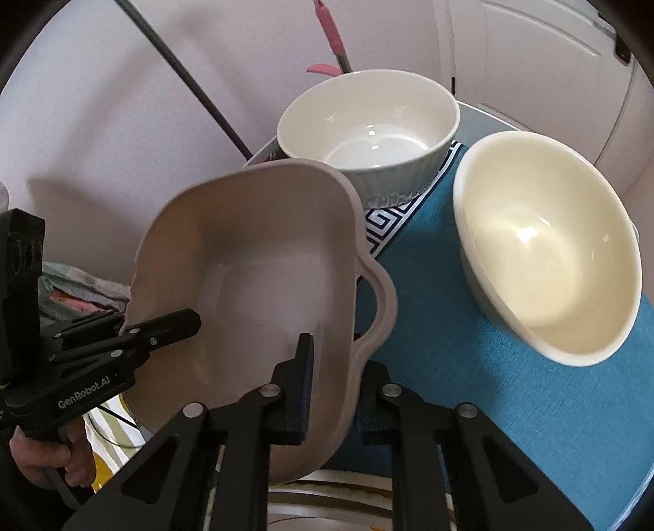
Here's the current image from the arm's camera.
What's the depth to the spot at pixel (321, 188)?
approximately 10.8 centimetres

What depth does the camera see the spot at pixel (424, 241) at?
approximately 14.0 centimetres

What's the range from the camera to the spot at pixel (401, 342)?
approximately 12.4 centimetres

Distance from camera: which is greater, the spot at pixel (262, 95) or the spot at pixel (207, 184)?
the spot at pixel (262, 95)

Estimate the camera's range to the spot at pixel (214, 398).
approximately 13.8 centimetres

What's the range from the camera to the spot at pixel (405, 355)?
approximately 12.0 centimetres

